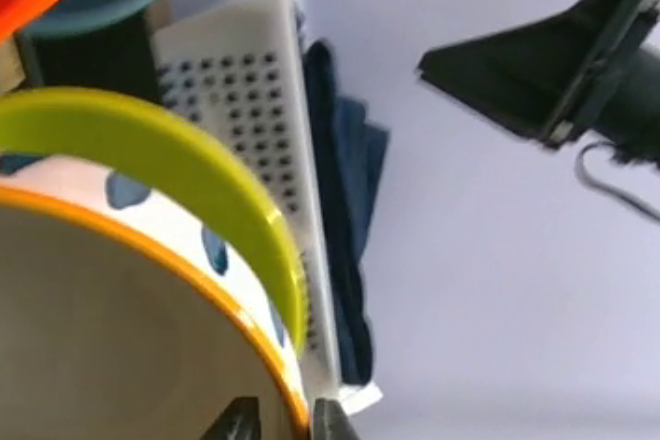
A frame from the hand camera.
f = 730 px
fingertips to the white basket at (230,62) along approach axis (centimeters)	33.0
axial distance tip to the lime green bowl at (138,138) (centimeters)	6.1
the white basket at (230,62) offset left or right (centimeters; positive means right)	-4.6
